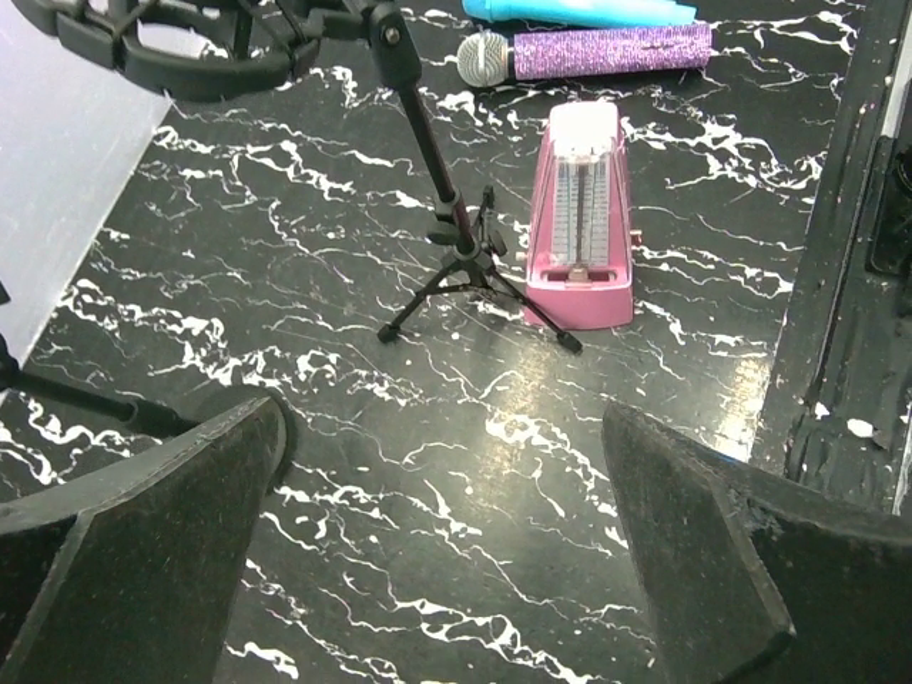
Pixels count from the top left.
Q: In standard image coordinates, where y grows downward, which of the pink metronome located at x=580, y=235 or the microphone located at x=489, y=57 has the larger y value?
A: The pink metronome
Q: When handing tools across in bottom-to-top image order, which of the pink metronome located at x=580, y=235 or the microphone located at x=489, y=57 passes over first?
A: The pink metronome
